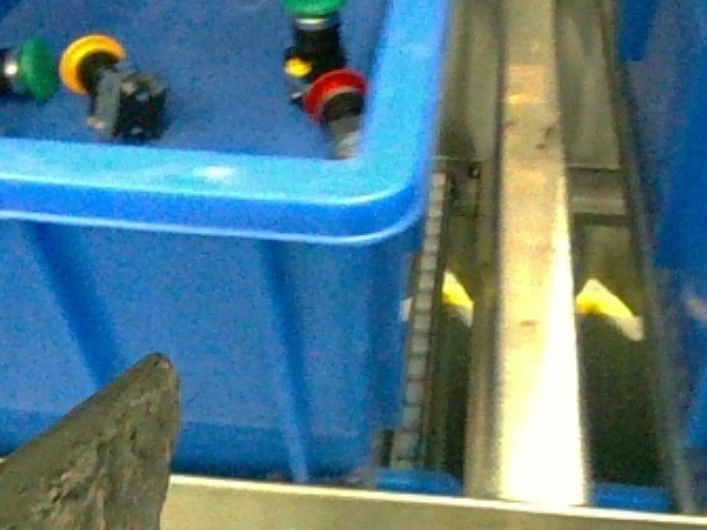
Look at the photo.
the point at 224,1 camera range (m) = 0.643
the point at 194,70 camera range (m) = 0.566
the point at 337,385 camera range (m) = 0.297
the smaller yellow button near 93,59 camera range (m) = 0.537
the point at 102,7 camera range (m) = 0.642
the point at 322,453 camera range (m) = 0.329
